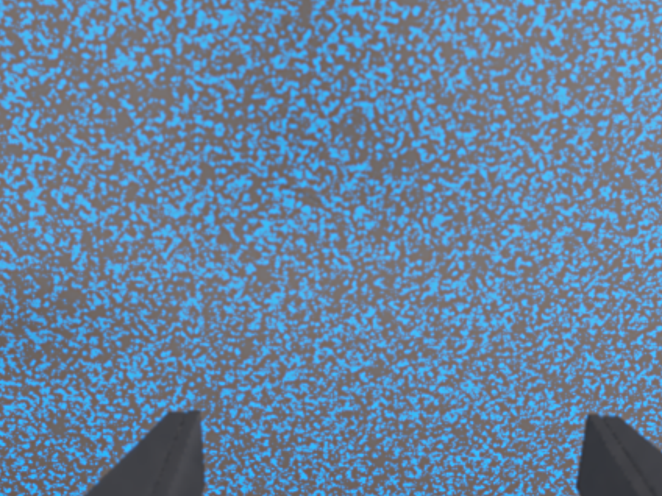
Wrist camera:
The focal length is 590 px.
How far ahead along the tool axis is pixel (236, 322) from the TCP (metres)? 0.059
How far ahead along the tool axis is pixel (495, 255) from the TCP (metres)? 0.062
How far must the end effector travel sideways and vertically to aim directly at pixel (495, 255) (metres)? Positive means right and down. +0.033, -0.014
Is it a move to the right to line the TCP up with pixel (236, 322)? nope
